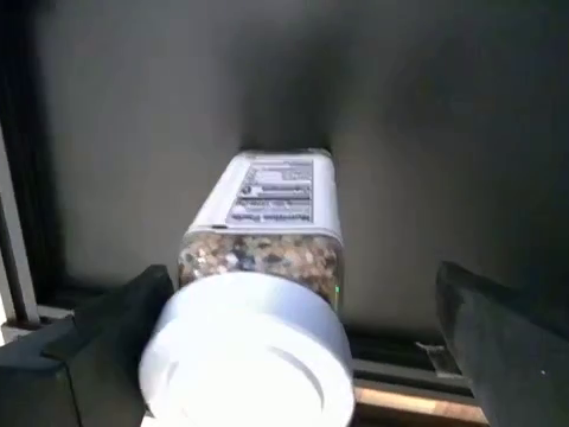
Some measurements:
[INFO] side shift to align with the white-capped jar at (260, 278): 1.2 cm to the left
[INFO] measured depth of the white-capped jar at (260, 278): 7.8 cm
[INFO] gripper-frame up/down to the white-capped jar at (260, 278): 1.7 cm up
